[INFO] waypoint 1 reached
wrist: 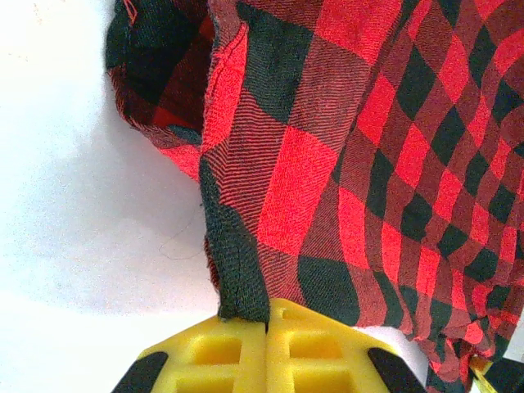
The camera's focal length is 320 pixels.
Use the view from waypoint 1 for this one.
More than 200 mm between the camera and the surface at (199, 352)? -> no
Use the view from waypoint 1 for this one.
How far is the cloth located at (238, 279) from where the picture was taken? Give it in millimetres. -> 82 mm
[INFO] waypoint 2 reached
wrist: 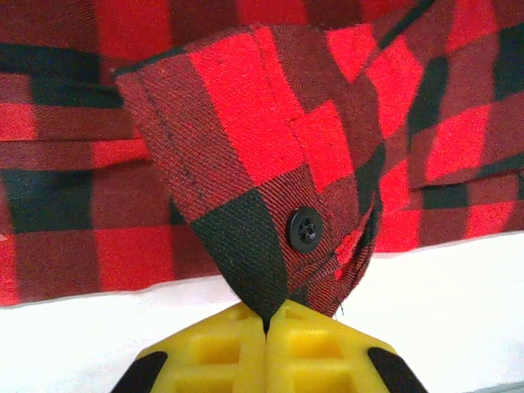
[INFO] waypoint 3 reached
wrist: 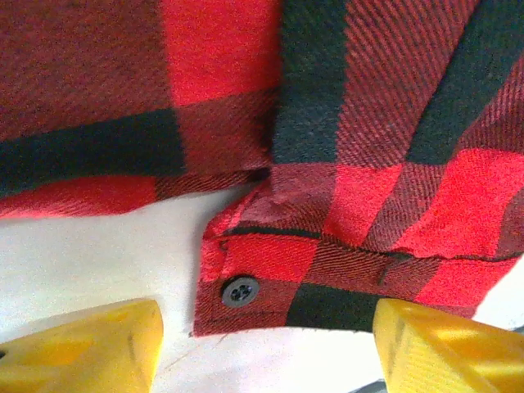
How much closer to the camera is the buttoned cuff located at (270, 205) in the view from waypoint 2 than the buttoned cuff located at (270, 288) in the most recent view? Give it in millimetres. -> 26 mm
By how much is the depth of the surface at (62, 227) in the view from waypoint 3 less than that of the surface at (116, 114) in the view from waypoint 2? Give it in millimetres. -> 87 mm
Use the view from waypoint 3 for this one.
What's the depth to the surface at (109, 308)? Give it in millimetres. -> 89 mm
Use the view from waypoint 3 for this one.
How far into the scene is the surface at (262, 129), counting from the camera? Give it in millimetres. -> 64 mm
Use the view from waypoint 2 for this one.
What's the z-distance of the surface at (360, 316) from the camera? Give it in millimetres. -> 222 mm
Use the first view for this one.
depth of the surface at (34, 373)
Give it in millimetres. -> 132 mm
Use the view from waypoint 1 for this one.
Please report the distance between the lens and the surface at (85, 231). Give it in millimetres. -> 132 mm
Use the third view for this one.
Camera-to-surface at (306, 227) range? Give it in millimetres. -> 89 mm
